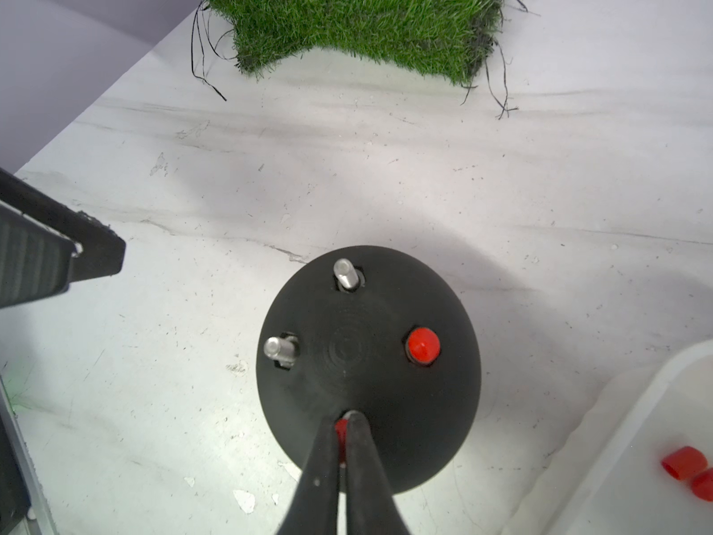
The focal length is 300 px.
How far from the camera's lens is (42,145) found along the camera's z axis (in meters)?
0.394

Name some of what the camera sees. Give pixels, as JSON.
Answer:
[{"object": "white tray", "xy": [655, 384]}]

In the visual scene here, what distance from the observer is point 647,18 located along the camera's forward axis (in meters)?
0.292

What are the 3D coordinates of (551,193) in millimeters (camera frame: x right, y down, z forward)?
(157, -56, 253)

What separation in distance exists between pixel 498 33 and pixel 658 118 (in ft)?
0.522

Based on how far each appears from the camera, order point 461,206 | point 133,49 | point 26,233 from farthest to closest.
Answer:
1. point 133,49
2. point 461,206
3. point 26,233

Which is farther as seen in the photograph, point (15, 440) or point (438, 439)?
point (15, 440)

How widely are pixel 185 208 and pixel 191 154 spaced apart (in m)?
0.066

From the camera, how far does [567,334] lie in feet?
0.719

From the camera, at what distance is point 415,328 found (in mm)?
121

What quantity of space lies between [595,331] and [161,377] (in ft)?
1.095

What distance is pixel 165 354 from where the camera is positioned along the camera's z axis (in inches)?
9.99

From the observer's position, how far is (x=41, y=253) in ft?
0.256

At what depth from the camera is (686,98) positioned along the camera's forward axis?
0.262 meters

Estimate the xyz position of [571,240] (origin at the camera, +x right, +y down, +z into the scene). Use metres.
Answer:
(0.163, -0.020, 0.239)

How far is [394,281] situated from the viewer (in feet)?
0.431

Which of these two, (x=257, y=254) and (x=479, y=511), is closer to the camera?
(x=479, y=511)

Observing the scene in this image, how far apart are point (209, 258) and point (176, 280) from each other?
3.6 cm
